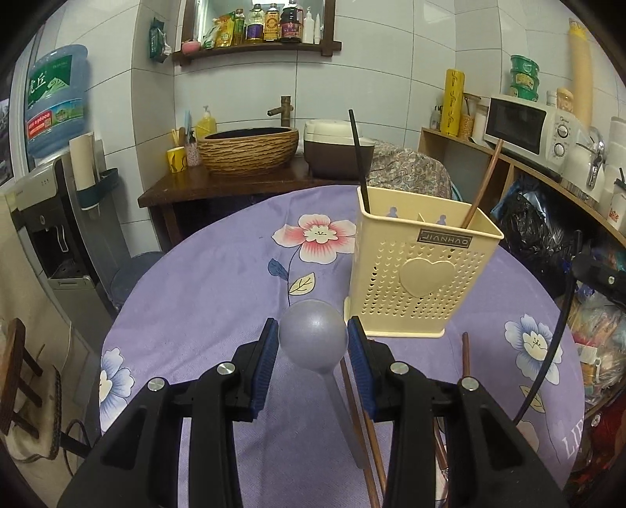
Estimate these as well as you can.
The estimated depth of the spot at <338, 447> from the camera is 16.7 centimeters.
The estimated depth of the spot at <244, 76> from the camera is 82.1 centimeters.
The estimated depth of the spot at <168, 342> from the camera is 24.0 centimeters.
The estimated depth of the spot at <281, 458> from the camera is 15.6 centimeters.
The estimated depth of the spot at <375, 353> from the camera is 8.7 centimeters.
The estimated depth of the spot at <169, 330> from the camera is 25.4 centimeters.
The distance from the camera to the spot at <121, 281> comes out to 66.9 centimeters.
